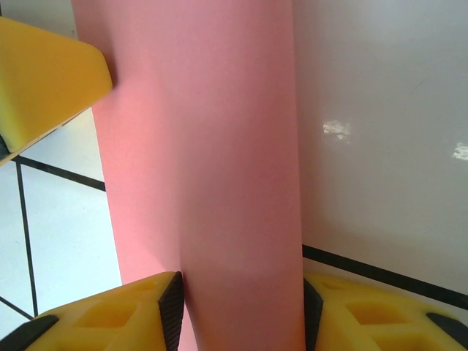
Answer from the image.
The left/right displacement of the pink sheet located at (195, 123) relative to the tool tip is 12 mm left.
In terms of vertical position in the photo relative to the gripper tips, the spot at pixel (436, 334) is further down.
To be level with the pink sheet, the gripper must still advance 6 mm.
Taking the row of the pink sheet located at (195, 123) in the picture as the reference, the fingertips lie below it.
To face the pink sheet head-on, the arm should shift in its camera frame up.
